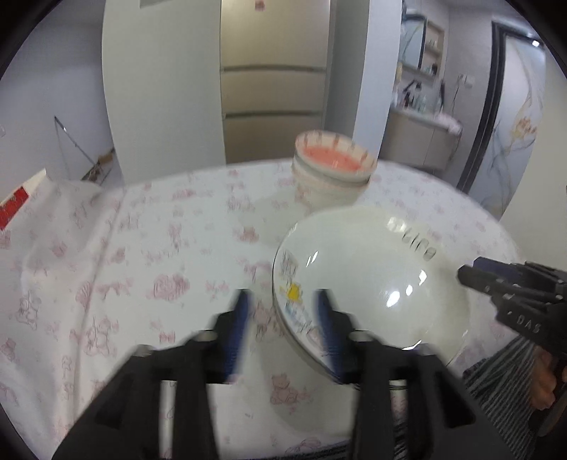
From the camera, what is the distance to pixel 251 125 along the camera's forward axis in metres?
0.985

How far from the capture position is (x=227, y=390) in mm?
147

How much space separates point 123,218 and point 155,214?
71mm

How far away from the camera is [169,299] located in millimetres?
209

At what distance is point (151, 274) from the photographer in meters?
0.231

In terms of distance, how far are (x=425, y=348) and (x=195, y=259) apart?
0.826 ft

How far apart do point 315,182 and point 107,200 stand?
414 mm

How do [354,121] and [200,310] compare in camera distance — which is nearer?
[200,310]

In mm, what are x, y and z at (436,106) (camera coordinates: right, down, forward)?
(1457, -1259, 1391)

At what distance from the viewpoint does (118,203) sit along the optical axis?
33.4 cm

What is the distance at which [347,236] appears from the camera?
252mm

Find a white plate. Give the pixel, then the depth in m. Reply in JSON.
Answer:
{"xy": [372, 276], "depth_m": 0.232}

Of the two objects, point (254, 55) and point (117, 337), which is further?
point (254, 55)

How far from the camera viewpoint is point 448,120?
1.208m

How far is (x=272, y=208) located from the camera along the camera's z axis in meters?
0.338

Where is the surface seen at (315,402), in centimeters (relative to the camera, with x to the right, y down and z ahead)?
(2.7, 13.7, 14.2)

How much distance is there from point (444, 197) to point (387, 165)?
0.177m

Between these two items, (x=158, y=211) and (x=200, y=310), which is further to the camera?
(x=158, y=211)
